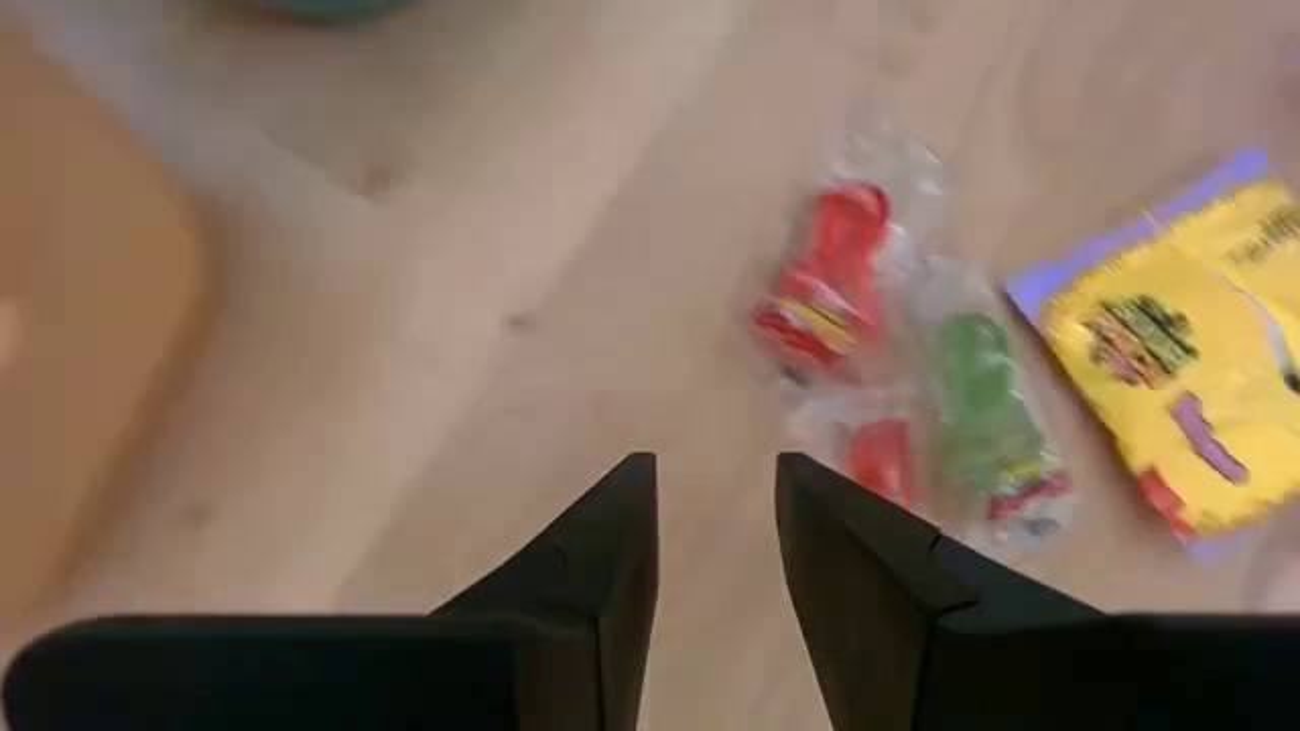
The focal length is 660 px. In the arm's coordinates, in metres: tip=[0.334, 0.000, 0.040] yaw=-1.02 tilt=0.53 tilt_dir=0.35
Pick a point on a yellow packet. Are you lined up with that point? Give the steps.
Yellow packet: pixel (1177, 366)
Spot straight below the gripper: (676, 486)
Offset right in the picture ≈ 0.121 m
Offset up in the picture ≈ 0.028 m
Picture right, in the arm's axes = (cos(yaw), sin(yaw)) = (cos(-1.02), sin(-1.02)) = (0.523, -0.852)
Picture up, in the arm's axes = (-sin(yaw), cos(yaw)) = (0.852, 0.523)
Move = offset right · picture right + offset up · picture up = 0.121 · (0.523, -0.852) + 0.028 · (0.852, 0.523) = (0.087, -0.088) m
Goal = tip + move = (0.334, 0.000) + (0.087, -0.088) = (0.421, -0.088) m
Length of the move = √(0.087² + (-0.088)²) = 0.124 m
Lined up (within 0.02 m)? 0.124 ≥ 0.02, so no
